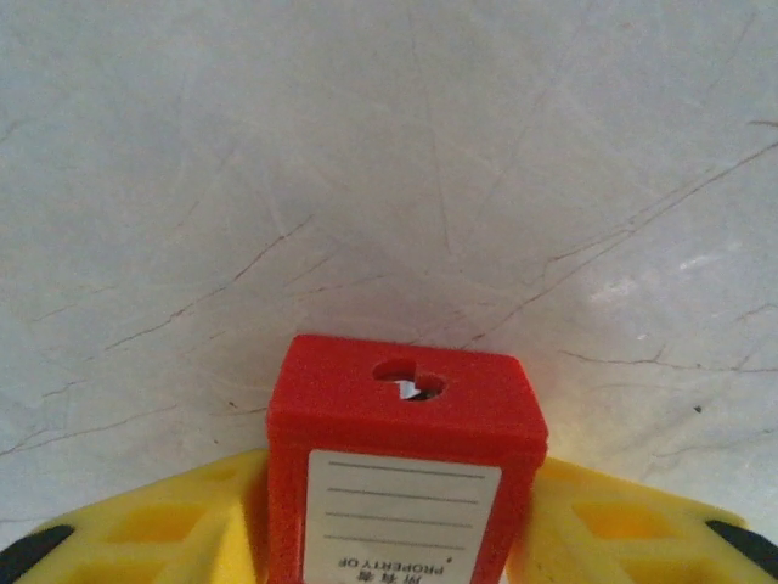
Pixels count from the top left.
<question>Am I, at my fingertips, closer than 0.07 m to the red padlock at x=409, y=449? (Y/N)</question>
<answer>Y</answer>
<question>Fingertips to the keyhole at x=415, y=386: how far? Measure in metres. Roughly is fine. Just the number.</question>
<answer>0.03</answer>
